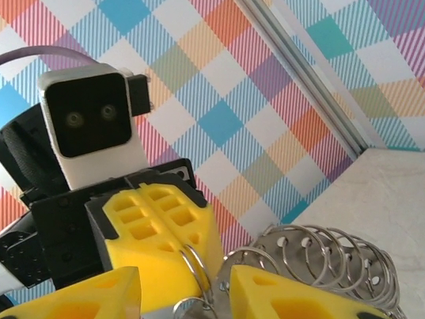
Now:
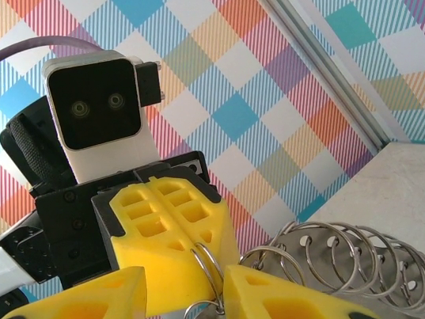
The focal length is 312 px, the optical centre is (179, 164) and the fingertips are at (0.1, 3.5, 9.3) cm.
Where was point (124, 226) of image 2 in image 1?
[117, 230]
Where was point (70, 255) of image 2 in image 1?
[64, 258]
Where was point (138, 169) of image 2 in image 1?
[128, 176]
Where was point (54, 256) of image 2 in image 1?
[47, 260]
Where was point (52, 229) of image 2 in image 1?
[46, 234]
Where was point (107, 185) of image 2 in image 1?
[99, 191]
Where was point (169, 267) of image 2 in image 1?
[160, 267]
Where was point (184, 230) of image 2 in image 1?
[173, 233]
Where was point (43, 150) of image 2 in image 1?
[35, 156]
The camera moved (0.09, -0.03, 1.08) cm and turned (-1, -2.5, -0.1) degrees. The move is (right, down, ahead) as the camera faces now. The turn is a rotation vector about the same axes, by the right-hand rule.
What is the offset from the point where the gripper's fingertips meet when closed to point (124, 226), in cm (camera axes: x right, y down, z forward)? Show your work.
In image 1: (117, 230)
Lens distortion: small
Without the rotation = (117, 230) rotated by (1, 2.5, 0.1) degrees = (131, 224)
Disparity in x = 131 - 124 = 7 px, too small to triangulate
Estimated depth: about 12.2 cm
Right of the camera = (x - centre x) * depth / focal length = (124 - 179) * 12.2 / 312 = -2.2 cm
Down from the camera = (y - centre y) * depth / focal length = (226 - 164) * 12.2 / 312 = 2.4 cm
Offset = (right, down, depth) - fingertips = (-2.2, 2.4, 12.2) - (0.1, 3.5, 9.3) = (-2.3, -1.1, 2.9) cm
Between the fingers? no
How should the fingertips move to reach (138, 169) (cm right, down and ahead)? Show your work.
In image 1: (128, 176)
Lens distortion: small
Without the rotation = (128, 176) rotated by (1, 2.5, 0.1) degrees = (142, 170)
Disparity in x = 142 - 138 = 4 px, too small to triangulate
Estimated depth: about 17.0 cm
Right of the camera = (x - centre x) * depth / focal length = (138 - 179) * 17.0 / 312 = -2.2 cm
Down from the camera = (y - centre y) * depth / focal length = (169 - 164) * 17.0 / 312 = 0.3 cm
Offset = (right, down, depth) - fingertips = (-2.2, 0.3, 17.0) - (0.1, 3.5, 9.3) = (-2.3, -3.2, 7.7) cm
Between the fingers? no
